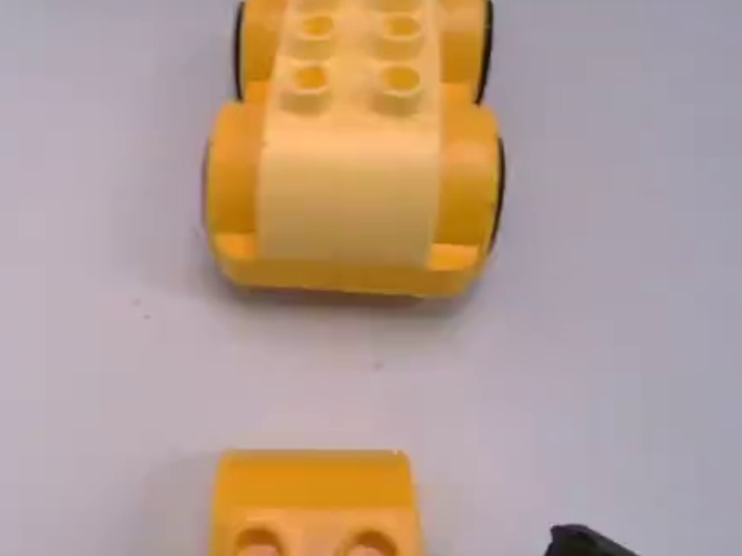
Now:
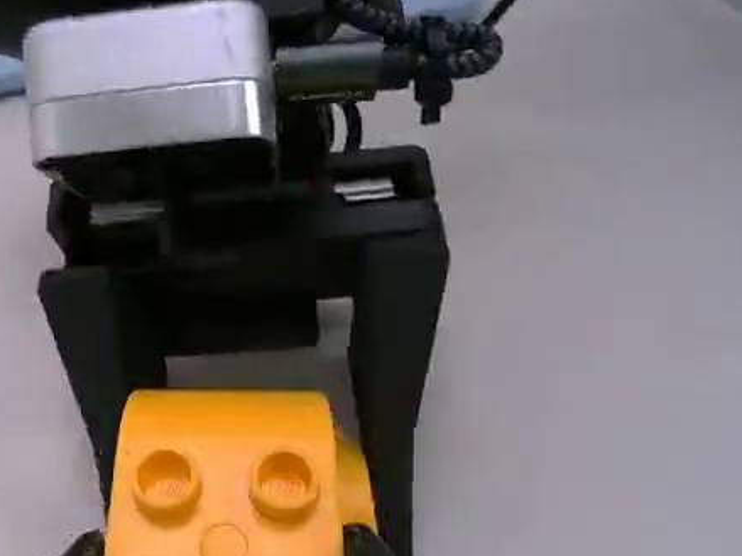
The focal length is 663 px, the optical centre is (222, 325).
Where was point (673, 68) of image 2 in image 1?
out of view
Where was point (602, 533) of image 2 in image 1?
[724, 137]
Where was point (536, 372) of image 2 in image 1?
[694, 7]
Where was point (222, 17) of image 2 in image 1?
out of view
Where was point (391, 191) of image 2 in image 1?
out of view
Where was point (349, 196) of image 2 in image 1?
out of view
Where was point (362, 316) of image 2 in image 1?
moved
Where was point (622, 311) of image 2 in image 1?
out of view
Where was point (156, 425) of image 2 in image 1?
moved
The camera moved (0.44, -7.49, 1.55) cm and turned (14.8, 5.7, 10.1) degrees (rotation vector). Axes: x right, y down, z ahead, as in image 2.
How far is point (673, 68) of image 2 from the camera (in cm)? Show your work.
Same point in image 1: out of view, so can't triangulate
Depth by eye ≈ 33.3 cm
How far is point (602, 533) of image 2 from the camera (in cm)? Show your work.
Same point in image 1: (724, 137)
Lens distortion: too large to triangulate
Depth by eye ≈ 16.7 cm
